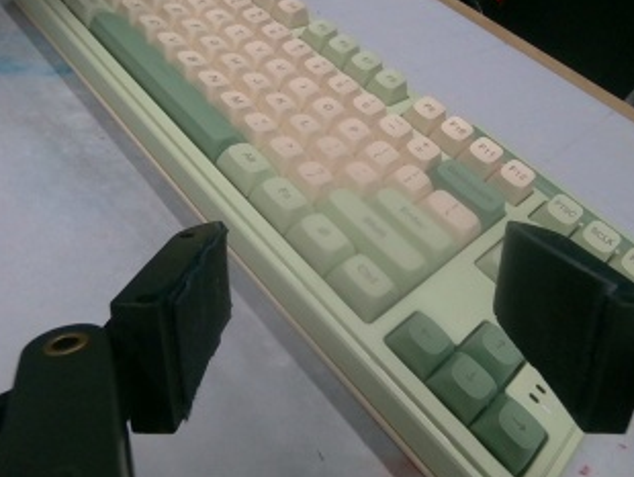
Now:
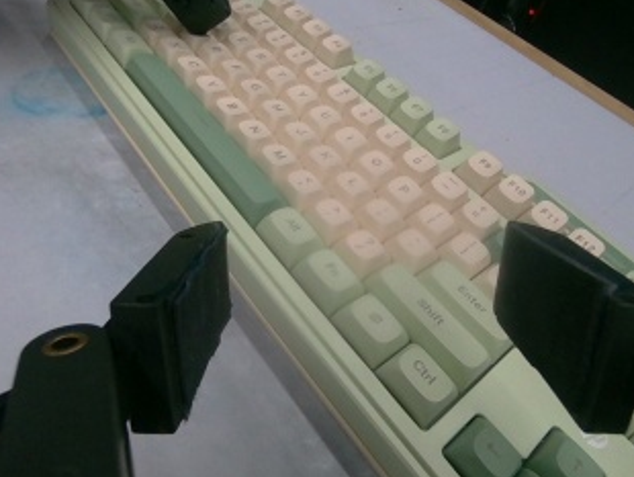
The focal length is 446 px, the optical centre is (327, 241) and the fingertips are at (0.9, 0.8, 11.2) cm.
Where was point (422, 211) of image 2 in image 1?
[369, 147]
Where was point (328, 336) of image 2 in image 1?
[289, 258]
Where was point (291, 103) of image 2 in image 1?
[248, 56]
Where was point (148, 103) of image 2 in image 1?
[112, 58]
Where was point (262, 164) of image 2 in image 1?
[221, 108]
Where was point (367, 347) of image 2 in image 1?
[316, 257]
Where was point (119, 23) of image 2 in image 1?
out of view
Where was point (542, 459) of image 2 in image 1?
[472, 343]
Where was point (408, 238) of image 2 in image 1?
[354, 169]
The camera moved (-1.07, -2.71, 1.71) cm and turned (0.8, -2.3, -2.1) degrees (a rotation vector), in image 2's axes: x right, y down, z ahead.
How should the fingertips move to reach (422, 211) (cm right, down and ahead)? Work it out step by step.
In image 1: (369, 147)
Lens distortion: small
Without the rotation = (369, 147) rotated by (-0.8, 2.3, 2.1) degrees = (390, 155)
Parallax in y = 155 − 211 = -56 px
Pixels from centre = 155 − 241 = -86 px
Depth = (focal length × move down − pixels from centre × move ahead) / parallax = (446 × (-2.71) − (-86) × 1.71) / (-56) = (-1208.66 − (-147.06)) / (-56) = -1061.6 / (-56) = 19.0 cm
Right of the camera = (x − centre x) × depth / focal length = (422 − 327) × 19.0 / 446 = 4.0 cm
Down from the camera = (y − centre y) × depth / focal length = (211 − 241) × 19.0 / 446 = -1.3 cm
From the fingertips = (right, down, depth) − fingertips = (4.0, -1.3, 19.0) − (0.9, 0.8, 11.2) = (3.1, -2.1, 7.8) cm
Between the fingers? no
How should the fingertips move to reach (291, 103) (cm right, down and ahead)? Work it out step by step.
In image 1: (248, 56)
Lens distortion: small
Without the rotation = (248, 56) rotated by (-0.8, 2.3, 2.1) degrees = (273, 62)
Parallax in y = 62 − 103 = -41 px
Pixels from centre = 62 − 241 = -179 px
Depth = (focal length × move down − pixels from centre × move ahead) / parallax = (446 × (-2.71) − (-179) × 1.71) / (-41) = (-1208.66 − (-306.09)) / (-41) = -902.57 / (-41) = 22.0 cm
Right of the camera = (x − centre x) × depth / focal length = (291 − 327) × 22.0 / 446 = -1.8 cm
Down from the camera = (y − centre y) × depth / focal length = (103 − 241) × 22.0 / 446 = -6.8 cm
From the fingertips = (right, down, depth) − fingertips = (-1.8, -6.8, 22.0) − (0.9, 0.8, 11.2) = (-2.7, -7.6, 10.8) cm
Between the fingers? no
